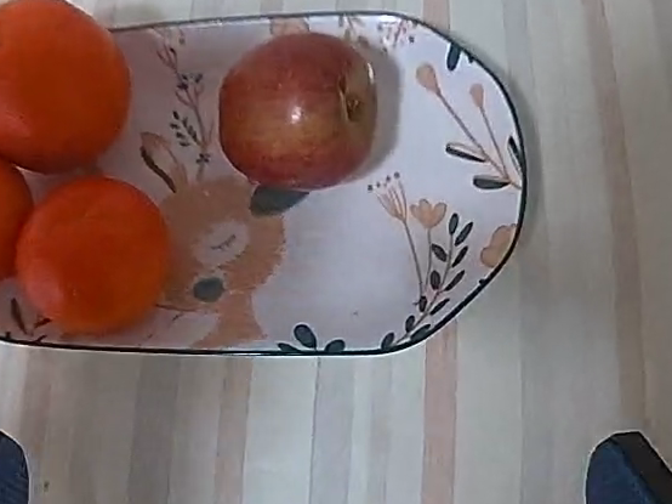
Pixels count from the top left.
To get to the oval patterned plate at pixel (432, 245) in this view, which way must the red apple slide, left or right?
right

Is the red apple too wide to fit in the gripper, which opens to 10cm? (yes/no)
no

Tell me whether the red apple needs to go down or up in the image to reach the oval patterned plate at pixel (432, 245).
down

